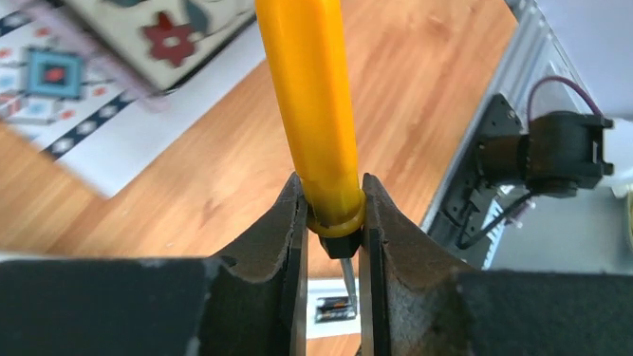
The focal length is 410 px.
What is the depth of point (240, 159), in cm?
34.7
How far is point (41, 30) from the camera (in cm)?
26.9
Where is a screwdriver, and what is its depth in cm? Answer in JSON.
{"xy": [298, 5], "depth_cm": 7.1}
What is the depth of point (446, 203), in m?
0.48
